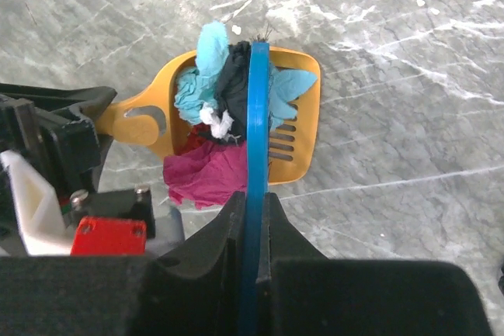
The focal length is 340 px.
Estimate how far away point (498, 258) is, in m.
0.27
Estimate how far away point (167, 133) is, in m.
0.23
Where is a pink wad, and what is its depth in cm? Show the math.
Position in the image: (203, 172)
Edge pixels: (205, 143), (205, 206)
Size in pixels = 206 - 143 = 63 px
Physical size ≈ 4.2 cm
Depth = focal length * physical size / size in pixels = 340 * 4.2 / 63 = 22.7 cm
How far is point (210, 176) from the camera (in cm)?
21.6
